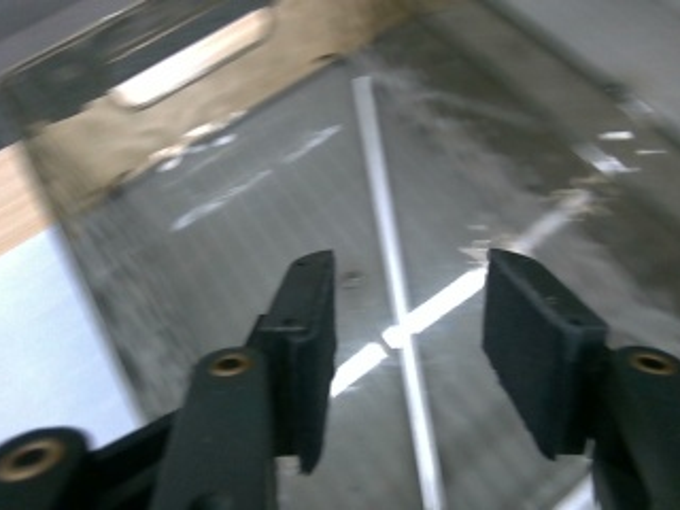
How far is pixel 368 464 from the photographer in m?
0.181

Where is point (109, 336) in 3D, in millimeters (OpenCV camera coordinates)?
(-66, 24, 137)

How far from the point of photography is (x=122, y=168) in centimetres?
25.6

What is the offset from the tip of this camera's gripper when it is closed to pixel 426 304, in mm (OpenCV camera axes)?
(21, 15, 92)

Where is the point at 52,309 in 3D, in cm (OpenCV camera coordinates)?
(-13.8, 2.6, 23.1)

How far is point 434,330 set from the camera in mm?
199

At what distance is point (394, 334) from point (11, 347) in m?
0.179

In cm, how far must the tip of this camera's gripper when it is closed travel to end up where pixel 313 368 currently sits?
4.5

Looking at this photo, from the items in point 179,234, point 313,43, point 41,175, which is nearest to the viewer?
point 41,175

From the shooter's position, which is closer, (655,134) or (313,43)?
(655,134)

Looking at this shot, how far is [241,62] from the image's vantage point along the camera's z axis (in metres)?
0.249

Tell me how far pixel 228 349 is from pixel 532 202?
0.186 meters

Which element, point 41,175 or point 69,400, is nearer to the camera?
point 41,175

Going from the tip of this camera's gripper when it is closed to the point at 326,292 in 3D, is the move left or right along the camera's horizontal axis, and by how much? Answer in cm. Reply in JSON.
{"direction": "left", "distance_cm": 2.0}

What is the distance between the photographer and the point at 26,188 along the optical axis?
288 mm

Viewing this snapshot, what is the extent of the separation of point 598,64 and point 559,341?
0.240 m

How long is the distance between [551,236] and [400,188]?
0.076 metres

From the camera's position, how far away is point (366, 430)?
7.32 inches

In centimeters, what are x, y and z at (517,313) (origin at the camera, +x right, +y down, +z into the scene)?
(3.3, 1.1, 8.4)

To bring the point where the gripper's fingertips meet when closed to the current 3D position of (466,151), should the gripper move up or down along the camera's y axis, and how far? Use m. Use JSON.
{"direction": "up", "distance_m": 0.061}

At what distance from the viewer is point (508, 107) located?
242mm

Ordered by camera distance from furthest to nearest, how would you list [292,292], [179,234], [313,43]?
[313,43], [179,234], [292,292]

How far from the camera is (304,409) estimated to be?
0.247ft

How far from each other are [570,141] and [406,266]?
10.9 cm

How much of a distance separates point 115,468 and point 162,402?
0.081 meters

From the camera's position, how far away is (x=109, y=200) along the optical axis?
246 millimetres

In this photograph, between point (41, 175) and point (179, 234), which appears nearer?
point (41, 175)
